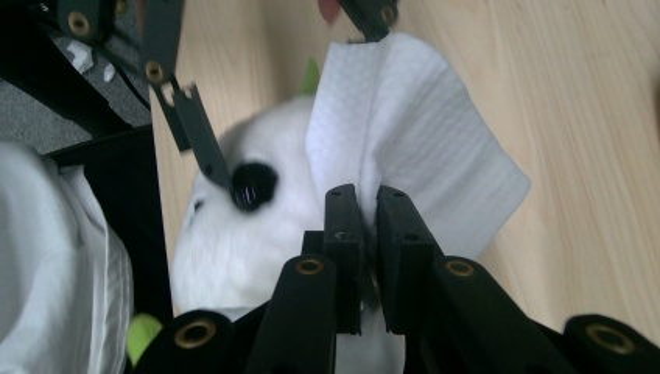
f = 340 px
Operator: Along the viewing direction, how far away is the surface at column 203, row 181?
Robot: About 13.8 centimetres
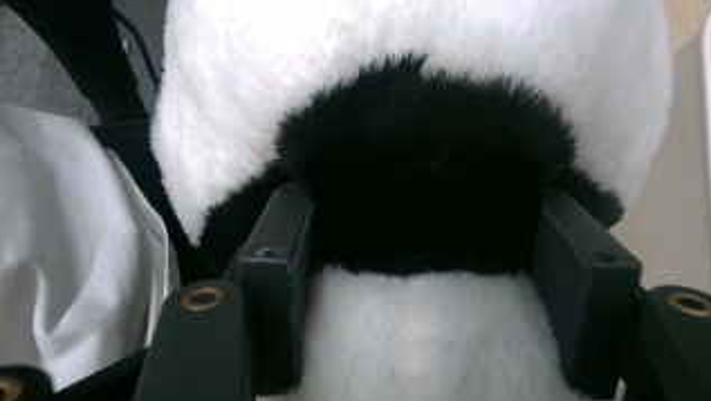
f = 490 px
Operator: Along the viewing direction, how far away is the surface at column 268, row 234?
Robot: About 7.9 centimetres
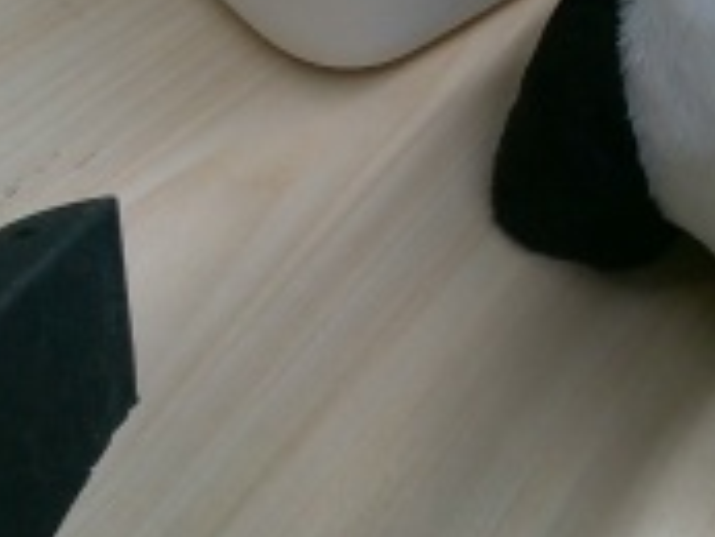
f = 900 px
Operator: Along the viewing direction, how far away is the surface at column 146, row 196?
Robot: About 23.6 centimetres
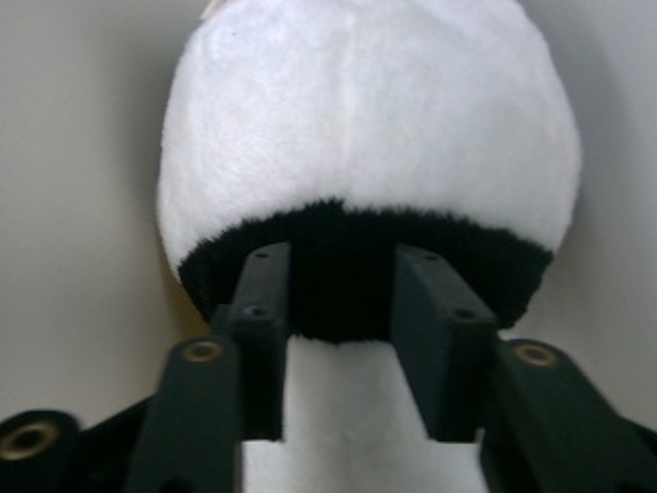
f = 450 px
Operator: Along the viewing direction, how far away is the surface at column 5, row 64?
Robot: About 11.2 centimetres
